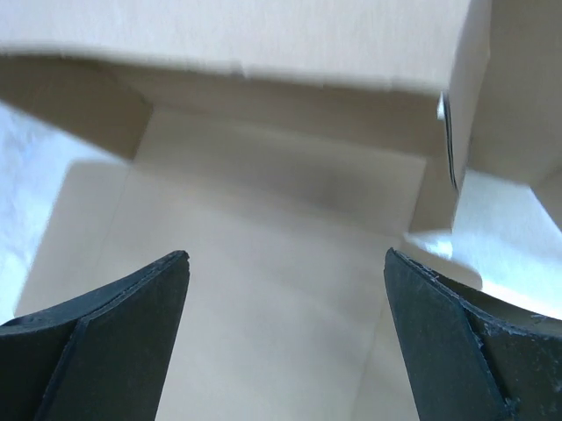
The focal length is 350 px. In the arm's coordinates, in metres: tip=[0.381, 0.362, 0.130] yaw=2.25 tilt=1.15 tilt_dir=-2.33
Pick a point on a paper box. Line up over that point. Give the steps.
Paper box: at (279, 139)
Going straight down, the gripper lands at: (331, 276)
Offset right in the image ≈ -0.038 m
Offset up in the image ≈ 0.113 m
Image right, in the arm's axes = (cos(yaw), sin(yaw)) = (cos(2.25), sin(2.25)) = (-0.628, 0.778)
Image up, in the arm's axes = (-sin(yaw), cos(yaw)) = (-0.778, -0.628)
Move = offset right · image right + offset up · image up = -0.038 · (-0.628, 0.778) + 0.113 · (-0.778, -0.628) = (-0.064, -0.101) m
Goal = tip + move = (0.381, 0.362) + (-0.064, -0.101) = (0.317, 0.261) m
Length of the move = √((-0.064)² + (-0.101)²) = 0.120 m
Lined up before the move (within 0.02 m)? 0.120 ≥ 0.02, so no
